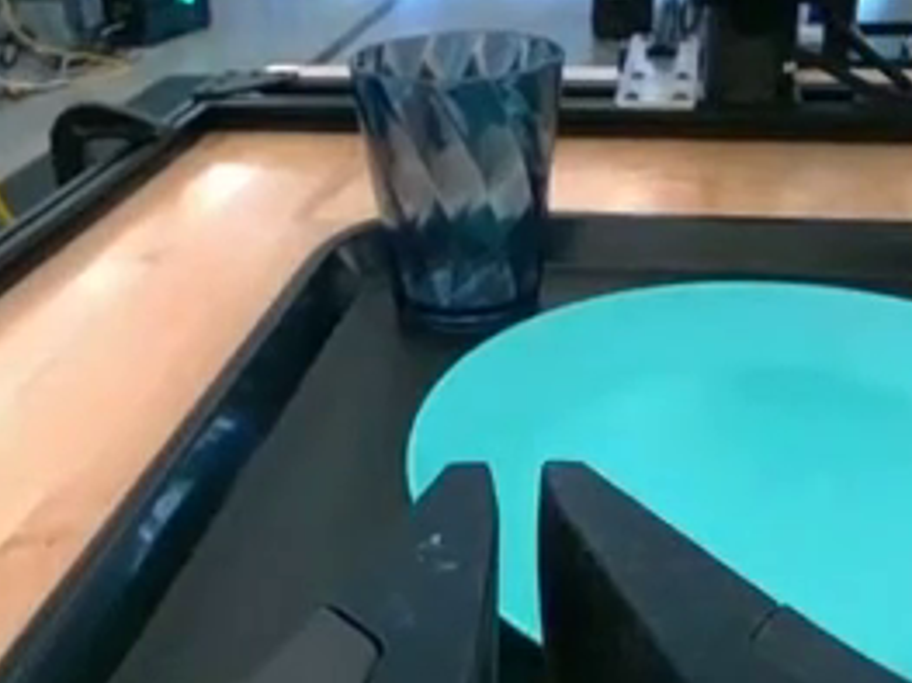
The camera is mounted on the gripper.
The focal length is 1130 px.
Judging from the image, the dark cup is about 137 millimeters long.
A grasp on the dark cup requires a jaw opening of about 73 millimeters.
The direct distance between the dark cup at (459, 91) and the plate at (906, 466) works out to 220 millimeters.
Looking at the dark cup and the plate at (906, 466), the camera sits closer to the plate.
